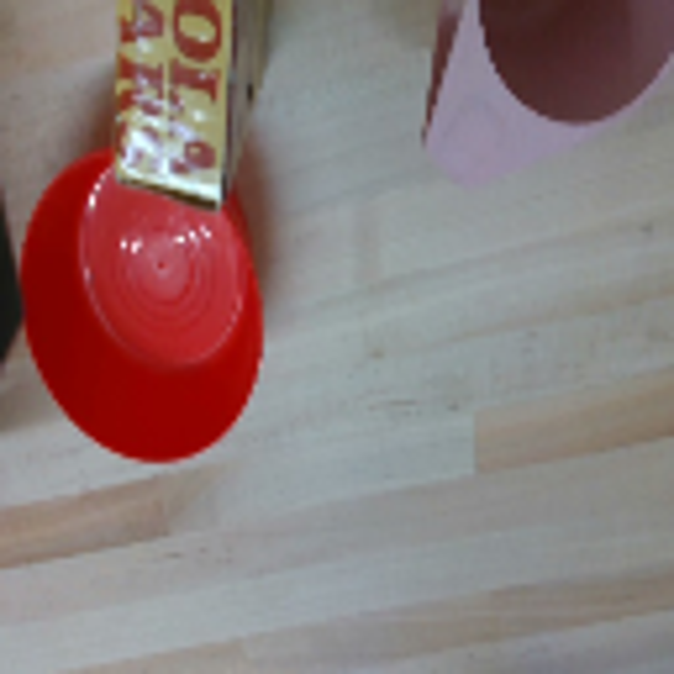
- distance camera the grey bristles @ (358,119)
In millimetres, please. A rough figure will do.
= grey bristles not visible
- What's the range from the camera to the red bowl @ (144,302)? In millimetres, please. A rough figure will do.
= 344
